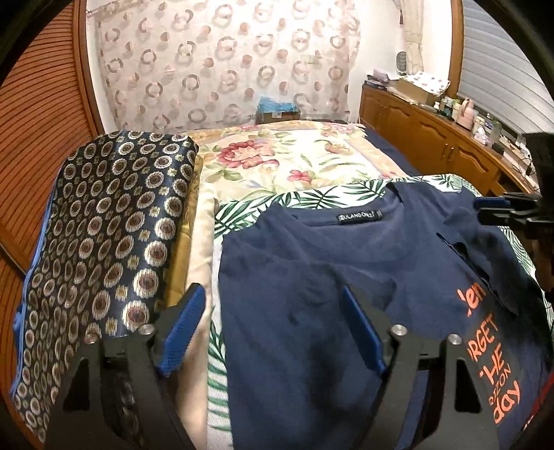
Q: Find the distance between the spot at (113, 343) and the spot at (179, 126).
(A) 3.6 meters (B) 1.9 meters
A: (B) 1.9 meters
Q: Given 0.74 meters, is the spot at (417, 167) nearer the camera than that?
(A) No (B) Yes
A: (A) No
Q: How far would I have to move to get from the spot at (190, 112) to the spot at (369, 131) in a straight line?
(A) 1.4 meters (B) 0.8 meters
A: (A) 1.4 meters
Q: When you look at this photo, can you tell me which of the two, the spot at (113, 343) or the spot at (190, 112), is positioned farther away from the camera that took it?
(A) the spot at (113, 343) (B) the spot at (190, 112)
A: (B) the spot at (190, 112)
